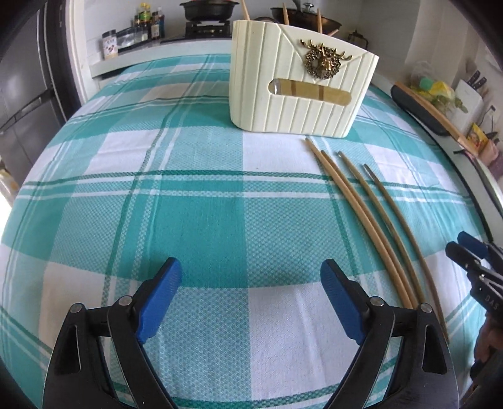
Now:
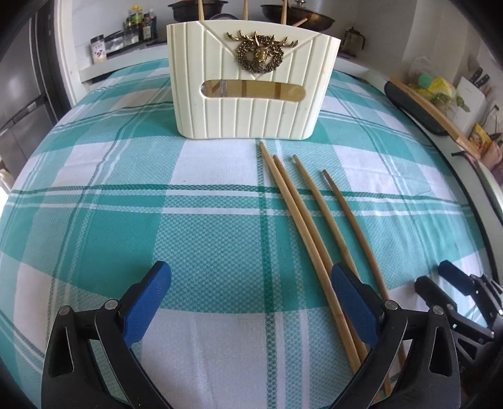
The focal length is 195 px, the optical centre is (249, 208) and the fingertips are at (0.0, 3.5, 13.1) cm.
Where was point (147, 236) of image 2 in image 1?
[235, 219]
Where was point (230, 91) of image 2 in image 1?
[283, 90]
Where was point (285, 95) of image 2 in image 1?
[333, 99]
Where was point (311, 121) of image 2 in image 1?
[350, 122]
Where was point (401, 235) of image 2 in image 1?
[424, 217]
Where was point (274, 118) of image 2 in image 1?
[324, 118]
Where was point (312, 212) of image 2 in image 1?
[362, 197]
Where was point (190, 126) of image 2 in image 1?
[250, 119]
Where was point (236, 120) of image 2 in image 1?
[293, 117]
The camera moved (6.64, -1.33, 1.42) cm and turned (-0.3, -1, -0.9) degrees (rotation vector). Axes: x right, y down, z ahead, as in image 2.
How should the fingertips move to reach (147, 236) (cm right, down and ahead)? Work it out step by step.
Match in image 1: (235, 219)
Lens distortion: too large to triangulate
Estimated depth: about 12.7 cm
Right of the camera: about -7.4 cm
Down from the camera: about 2.0 cm
Offset = (right, down, depth) - fingertips = (-7.4, 2.0, 12.7) - (0.0, 3.5, 13.1) = (-7.4, -1.5, -0.4) cm
Between the fingers? no
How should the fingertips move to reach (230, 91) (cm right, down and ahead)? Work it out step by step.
Match in image 1: (283, 90)
Lens distortion: too large to triangulate
Estimated depth: about 15.3 cm
Right of the camera: about -1.7 cm
Down from the camera: about -10.6 cm
Offset = (right, down, depth) - fingertips = (-1.7, -10.6, 15.3) - (0.0, 3.5, 13.1) = (-1.7, -14.1, 2.2) cm
Between the fingers? no
